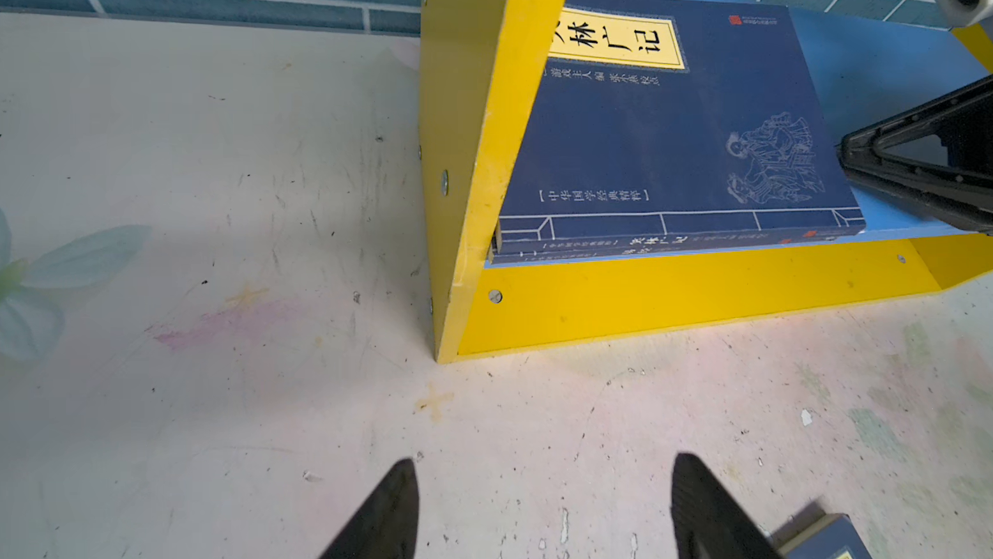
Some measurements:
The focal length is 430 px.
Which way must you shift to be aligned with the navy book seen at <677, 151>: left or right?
right
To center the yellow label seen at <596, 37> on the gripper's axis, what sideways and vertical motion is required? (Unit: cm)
2.8 to the right / 7.0 up
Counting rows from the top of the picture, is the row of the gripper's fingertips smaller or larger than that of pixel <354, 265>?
Larger.
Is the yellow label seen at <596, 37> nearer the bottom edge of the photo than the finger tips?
No.
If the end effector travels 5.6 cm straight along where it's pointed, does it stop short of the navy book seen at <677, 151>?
Yes.
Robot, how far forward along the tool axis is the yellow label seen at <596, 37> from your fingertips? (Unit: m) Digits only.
0.164
